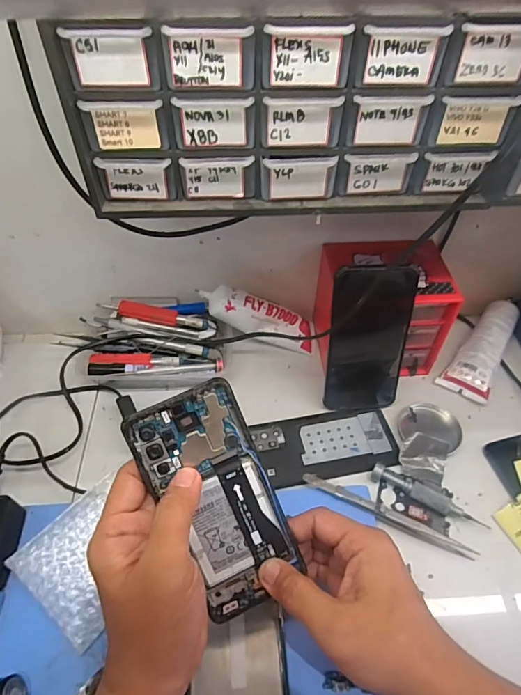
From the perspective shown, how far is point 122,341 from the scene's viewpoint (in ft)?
1.63

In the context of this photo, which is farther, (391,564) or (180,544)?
(391,564)

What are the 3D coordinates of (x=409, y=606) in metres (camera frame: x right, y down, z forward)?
(0.091, 0.158, 0.268)

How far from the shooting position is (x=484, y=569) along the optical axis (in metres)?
0.37

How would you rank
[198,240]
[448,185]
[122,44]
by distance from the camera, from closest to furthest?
[122,44], [448,185], [198,240]

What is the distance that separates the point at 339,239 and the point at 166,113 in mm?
257

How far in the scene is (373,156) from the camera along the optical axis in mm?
301

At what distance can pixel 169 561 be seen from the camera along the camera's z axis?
9.38 inches

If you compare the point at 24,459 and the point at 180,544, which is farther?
the point at 24,459

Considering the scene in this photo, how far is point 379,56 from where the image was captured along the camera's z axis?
0.840 ft

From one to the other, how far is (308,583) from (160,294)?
360 millimetres

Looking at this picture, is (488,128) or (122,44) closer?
(122,44)

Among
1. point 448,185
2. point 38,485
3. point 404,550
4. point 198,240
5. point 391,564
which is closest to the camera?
point 391,564

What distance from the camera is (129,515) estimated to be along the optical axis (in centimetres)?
27.2

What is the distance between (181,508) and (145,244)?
12.69 inches

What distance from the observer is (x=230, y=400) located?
292mm

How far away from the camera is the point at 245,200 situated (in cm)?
31.8

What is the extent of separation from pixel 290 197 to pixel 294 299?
24.1 centimetres

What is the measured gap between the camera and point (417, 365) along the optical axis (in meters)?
0.51

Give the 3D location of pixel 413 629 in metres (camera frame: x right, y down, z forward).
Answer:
(0.091, 0.167, 0.261)

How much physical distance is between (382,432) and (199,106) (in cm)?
34.8

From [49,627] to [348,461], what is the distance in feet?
0.94

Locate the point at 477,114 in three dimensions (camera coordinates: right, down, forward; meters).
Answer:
(0.138, -0.148, 0.280)
